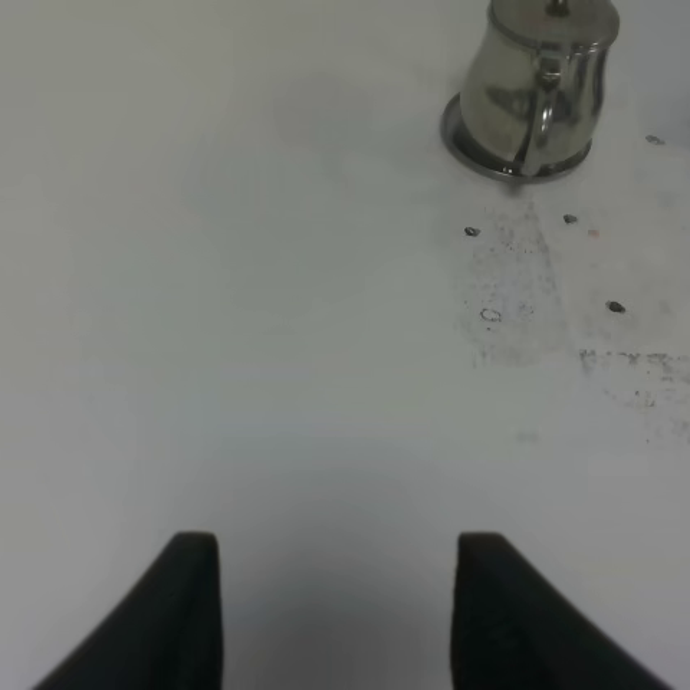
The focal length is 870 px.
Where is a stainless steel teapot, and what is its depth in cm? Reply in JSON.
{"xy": [531, 99], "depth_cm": 50.3}
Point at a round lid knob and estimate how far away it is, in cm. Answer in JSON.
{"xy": [552, 25], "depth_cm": 48.7}
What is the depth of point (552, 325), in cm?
46.0
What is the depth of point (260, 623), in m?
0.364
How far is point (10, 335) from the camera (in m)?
0.445
